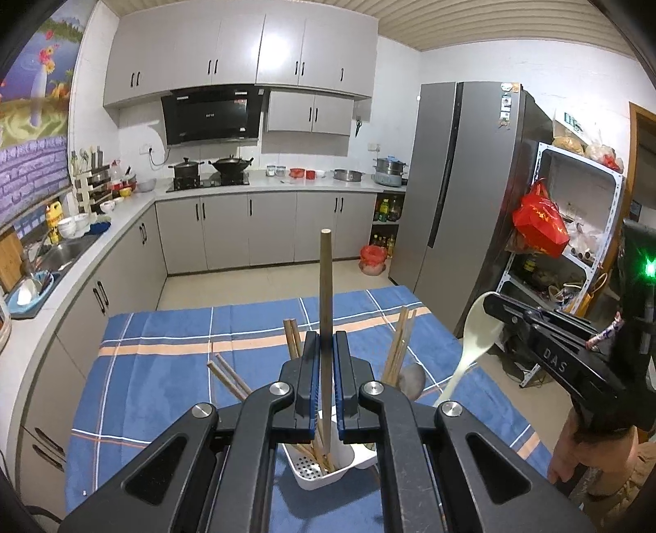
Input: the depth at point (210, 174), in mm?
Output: Roughly 2088mm from the viewpoint.
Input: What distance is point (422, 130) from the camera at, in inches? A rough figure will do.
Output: Approximately 62in.
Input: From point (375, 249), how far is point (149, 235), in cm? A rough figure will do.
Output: Around 198cm, point to point.
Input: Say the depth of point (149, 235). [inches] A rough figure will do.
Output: I'd estimate 59in.
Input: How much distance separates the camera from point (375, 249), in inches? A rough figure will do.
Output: I'd say 94in.
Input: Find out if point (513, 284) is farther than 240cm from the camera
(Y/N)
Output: N
